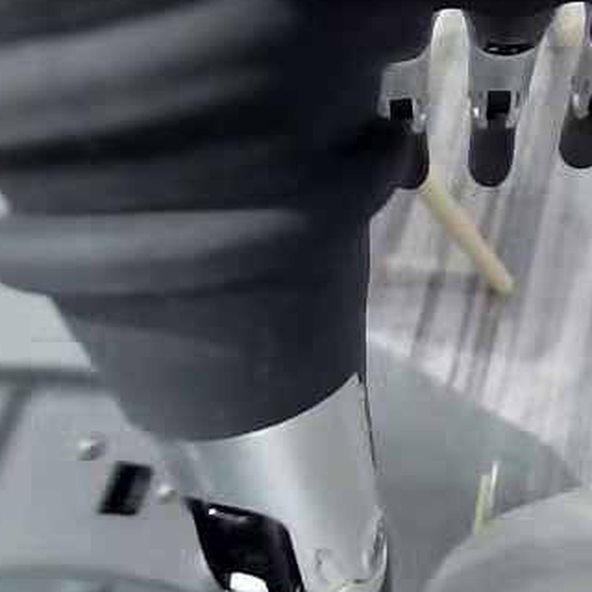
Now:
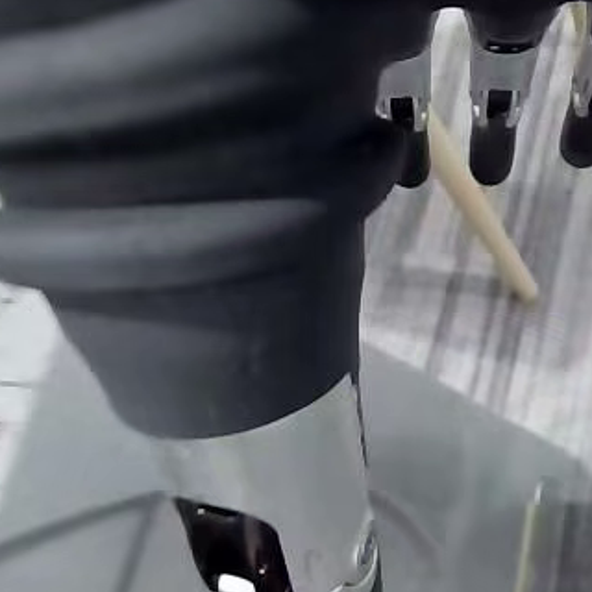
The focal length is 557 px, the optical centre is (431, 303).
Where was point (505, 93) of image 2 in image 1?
on the gripper
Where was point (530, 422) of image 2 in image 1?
[504, 413]
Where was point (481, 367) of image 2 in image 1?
[459, 361]
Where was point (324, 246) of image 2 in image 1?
on the gripper
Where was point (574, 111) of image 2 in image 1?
on the gripper
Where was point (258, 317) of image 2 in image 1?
on the gripper
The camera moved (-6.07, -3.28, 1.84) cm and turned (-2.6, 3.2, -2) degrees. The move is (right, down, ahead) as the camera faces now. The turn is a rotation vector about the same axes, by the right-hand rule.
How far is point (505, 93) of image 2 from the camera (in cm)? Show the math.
Match in image 1: it moves with the camera, so can't triangulate
Depth ≈ 15.5 cm
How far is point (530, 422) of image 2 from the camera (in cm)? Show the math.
Match in image 1: (504, 413)
Lens distortion: small
With the camera's turn undone = (504, 413) rotated by (2.6, -3.2, 2) degrees = (469, 388)
Parallax in x = 469 - 530 = -61 px
Pixels from centre = 469 - 431 = 38 px
Depth = (focal length * move right - pixels from centre * move ahead) / parallax = (557 * (-6.07) - 38 * 1.84) / (-61) = (-3380.99 - 69.92) / (-61) = -3450.91 / (-61) = 56.6 cm
